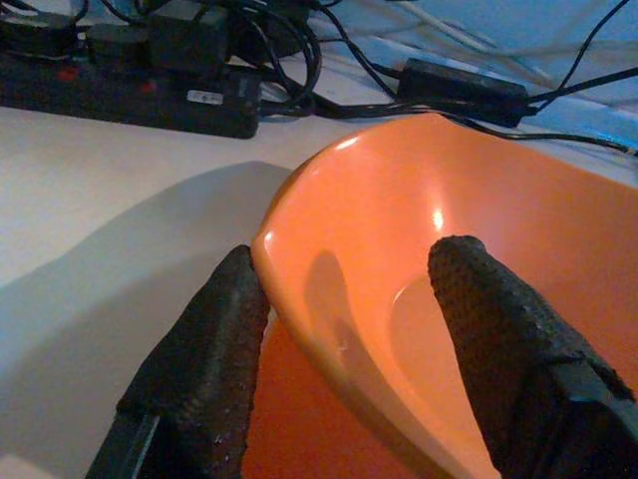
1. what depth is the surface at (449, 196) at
about 7.6 inches
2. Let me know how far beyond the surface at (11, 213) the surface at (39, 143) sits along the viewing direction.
about 2.1 inches
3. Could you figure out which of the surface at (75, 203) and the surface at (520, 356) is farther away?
the surface at (75, 203)
